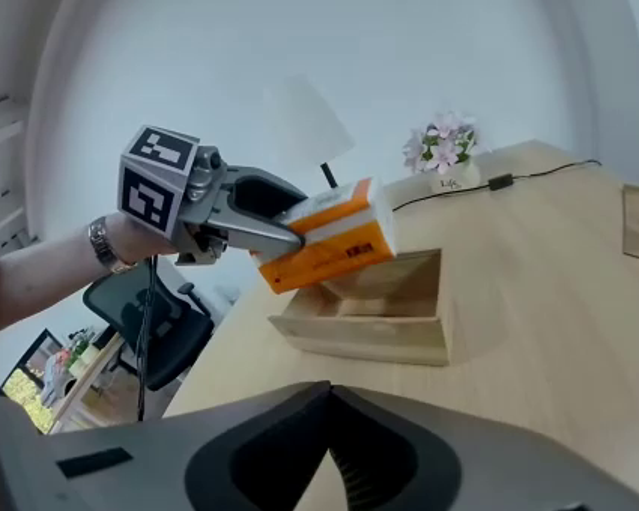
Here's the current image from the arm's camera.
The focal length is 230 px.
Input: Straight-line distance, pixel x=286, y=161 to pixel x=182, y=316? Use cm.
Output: Close to 142.3 cm.
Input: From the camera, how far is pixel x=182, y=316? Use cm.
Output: I'd estimate 140.1 cm.
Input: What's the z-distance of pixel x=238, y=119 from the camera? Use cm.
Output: 80.8 cm or so.
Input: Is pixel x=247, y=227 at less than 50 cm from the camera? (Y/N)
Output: Y
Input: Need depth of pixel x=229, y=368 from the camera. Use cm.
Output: It's roughly 37.7 cm from the lens.
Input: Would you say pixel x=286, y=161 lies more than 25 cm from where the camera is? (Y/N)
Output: Y
